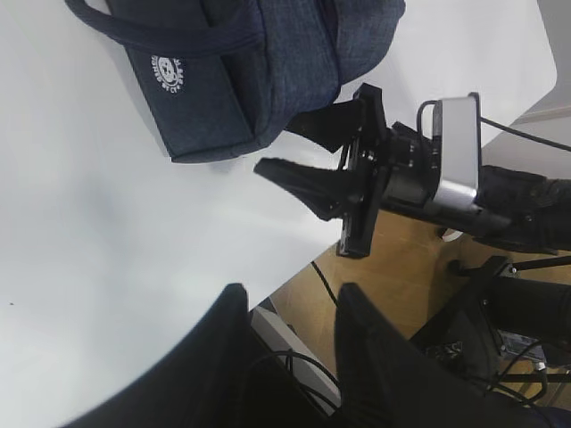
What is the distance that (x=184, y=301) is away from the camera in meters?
0.38

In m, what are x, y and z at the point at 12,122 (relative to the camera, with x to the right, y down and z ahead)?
(-0.194, -0.055, 0.315)

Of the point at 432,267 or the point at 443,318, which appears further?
the point at 432,267

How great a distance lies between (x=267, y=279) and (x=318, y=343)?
103.8 centimetres

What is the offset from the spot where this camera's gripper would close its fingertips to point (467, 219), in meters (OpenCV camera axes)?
(0.122, -0.018, 0.181)

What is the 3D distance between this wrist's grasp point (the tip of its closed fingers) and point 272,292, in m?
0.32

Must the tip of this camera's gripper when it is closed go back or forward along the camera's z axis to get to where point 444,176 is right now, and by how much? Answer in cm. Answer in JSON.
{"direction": "forward", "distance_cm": 16.4}

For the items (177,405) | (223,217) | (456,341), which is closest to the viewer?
(177,405)

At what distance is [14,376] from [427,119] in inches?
19.47

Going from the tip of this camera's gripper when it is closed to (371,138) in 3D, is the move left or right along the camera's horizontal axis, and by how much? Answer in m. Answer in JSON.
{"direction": "right", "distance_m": 0.057}

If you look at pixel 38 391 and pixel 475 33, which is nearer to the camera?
pixel 38 391

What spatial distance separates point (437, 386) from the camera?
72mm

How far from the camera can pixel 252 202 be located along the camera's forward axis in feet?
1.38

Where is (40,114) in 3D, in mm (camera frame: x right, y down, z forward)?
(-179, -62, 325)

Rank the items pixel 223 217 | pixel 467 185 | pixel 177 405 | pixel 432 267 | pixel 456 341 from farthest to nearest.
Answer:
pixel 432 267
pixel 456 341
pixel 223 217
pixel 467 185
pixel 177 405

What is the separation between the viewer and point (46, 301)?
327 mm

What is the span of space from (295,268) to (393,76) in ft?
0.84

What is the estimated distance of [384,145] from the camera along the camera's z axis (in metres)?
0.29

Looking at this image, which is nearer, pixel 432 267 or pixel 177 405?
pixel 177 405

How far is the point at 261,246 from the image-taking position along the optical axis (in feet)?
1.39

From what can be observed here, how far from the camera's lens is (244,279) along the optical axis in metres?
0.41

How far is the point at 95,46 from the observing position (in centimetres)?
34.5

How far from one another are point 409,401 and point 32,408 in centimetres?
34.8

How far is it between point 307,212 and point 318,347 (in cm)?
103.8

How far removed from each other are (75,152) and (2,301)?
4.65 inches

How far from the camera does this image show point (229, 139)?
0.31 metres

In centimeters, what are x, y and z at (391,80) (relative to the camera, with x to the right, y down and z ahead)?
(12.5, -14.0, 51.8)
